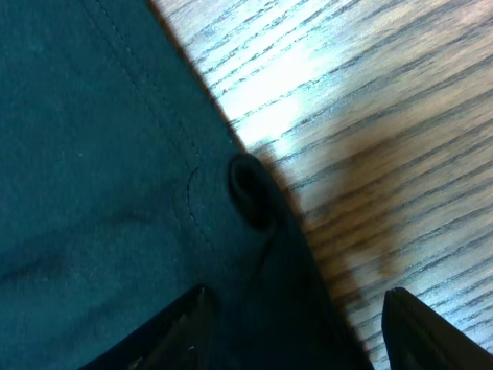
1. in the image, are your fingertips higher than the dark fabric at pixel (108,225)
No.
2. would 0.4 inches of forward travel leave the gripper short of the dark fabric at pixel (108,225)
Yes
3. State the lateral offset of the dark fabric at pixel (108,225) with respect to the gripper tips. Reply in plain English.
The left/right displacement of the dark fabric at pixel (108,225) relative to the tool tip is 2.5 inches left.
